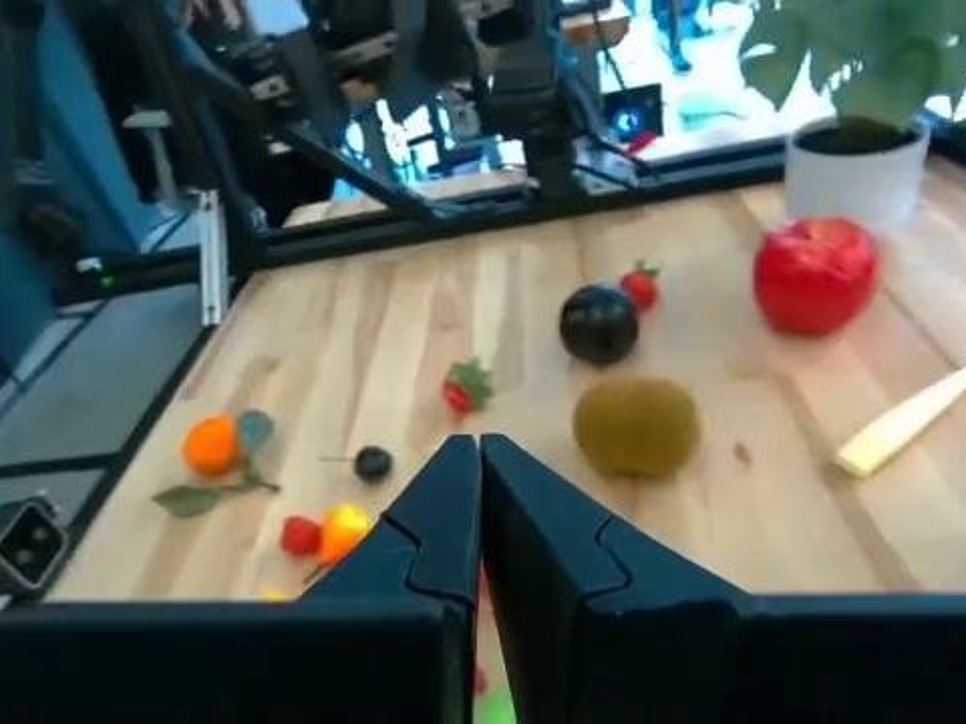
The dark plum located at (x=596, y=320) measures 6 centimeters across.
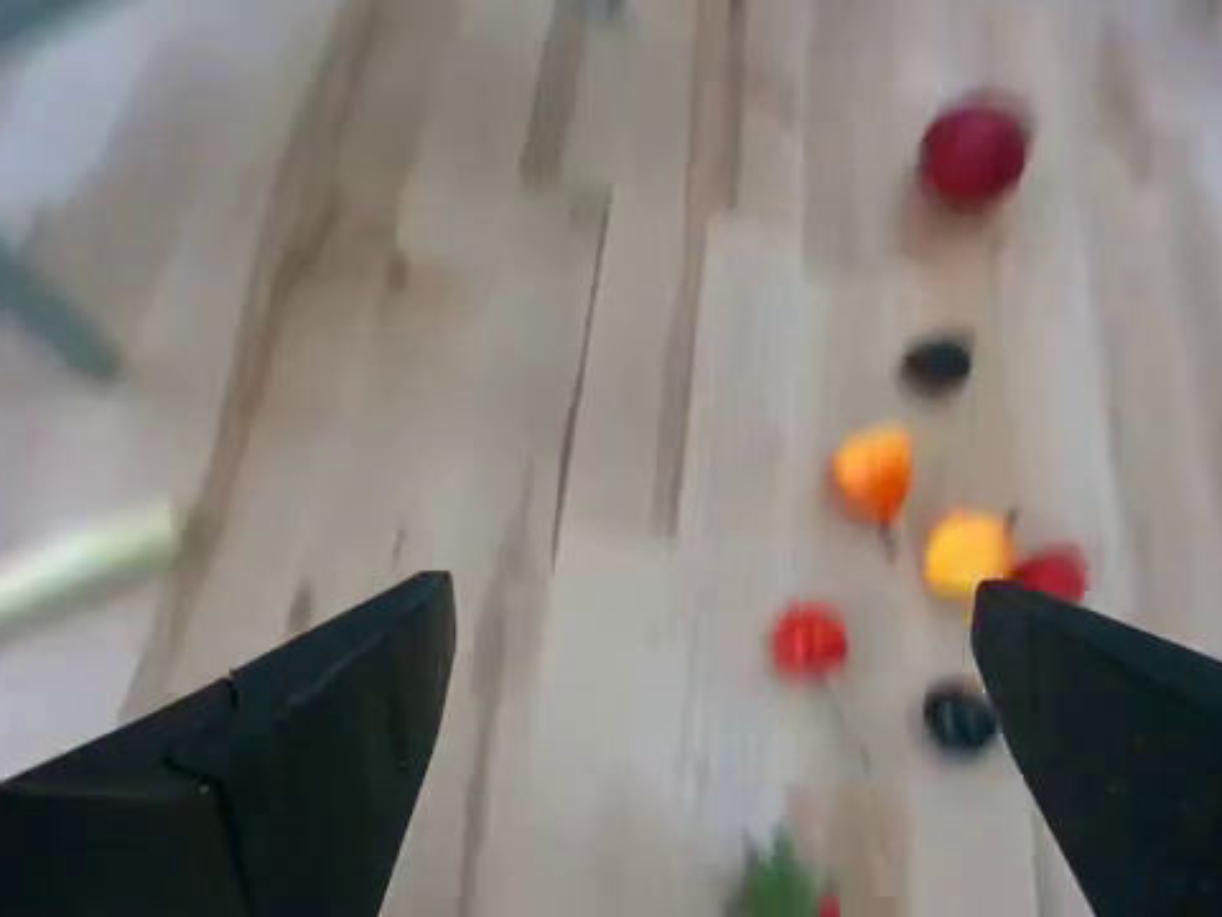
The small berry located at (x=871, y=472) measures 3 centimeters across.
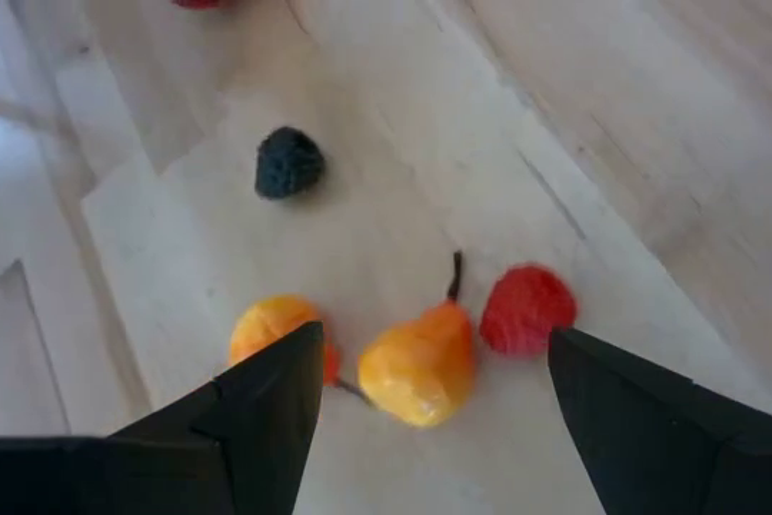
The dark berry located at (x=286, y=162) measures 2 centimeters across.
